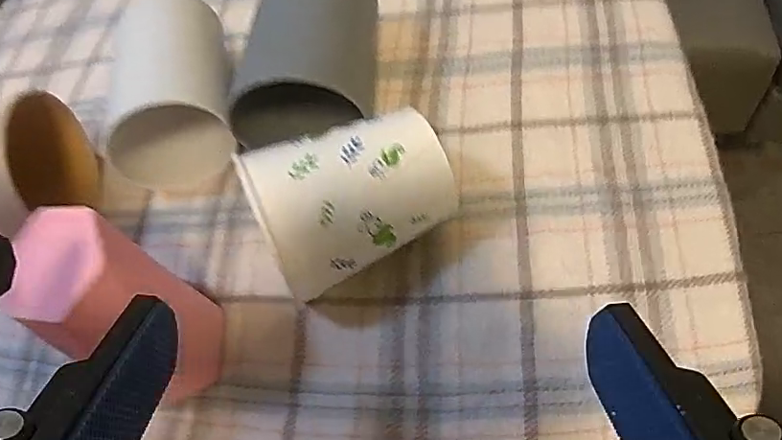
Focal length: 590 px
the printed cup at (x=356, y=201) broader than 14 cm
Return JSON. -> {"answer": false}
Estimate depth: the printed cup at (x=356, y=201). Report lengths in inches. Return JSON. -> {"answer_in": 9.2}
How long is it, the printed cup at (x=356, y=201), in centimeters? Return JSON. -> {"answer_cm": 8.1}
